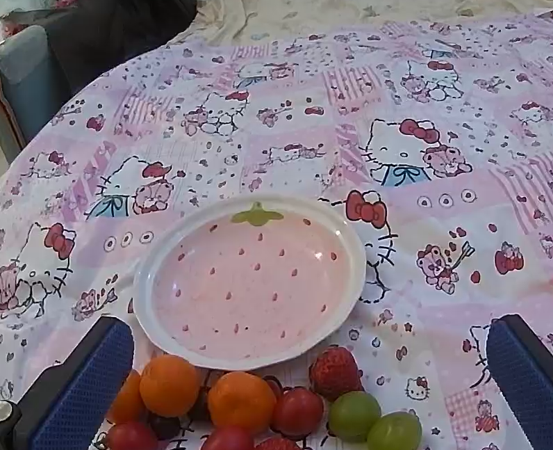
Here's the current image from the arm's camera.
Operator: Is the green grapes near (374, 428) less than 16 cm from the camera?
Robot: no
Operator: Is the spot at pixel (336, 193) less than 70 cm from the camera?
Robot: yes
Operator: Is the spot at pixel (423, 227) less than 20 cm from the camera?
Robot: no
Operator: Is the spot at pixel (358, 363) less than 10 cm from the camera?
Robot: no
